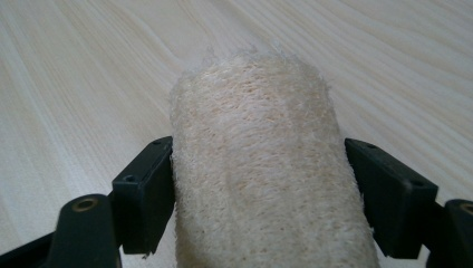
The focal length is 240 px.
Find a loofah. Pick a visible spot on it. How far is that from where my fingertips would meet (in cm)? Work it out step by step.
Where the fingertips would meet: at (255, 148), depth: about 11.2 cm
Loofah: at (268, 200), depth: about 6.3 cm
Forward = object depth - fingertip depth = 6.3 - 11.2 = -4.9 cm
Right of the fingertips: about 0.0 cm
Down from the fingertips: about 1.1 cm
Straight-line distance = sqrt(forward^2 + right^2 + down^2) = sqrt((-4.9)^2 + 0.0^2 + 1.1^2) = 5.0 cm
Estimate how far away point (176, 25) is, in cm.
17.6
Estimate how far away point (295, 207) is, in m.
0.063
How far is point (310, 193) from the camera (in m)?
0.065
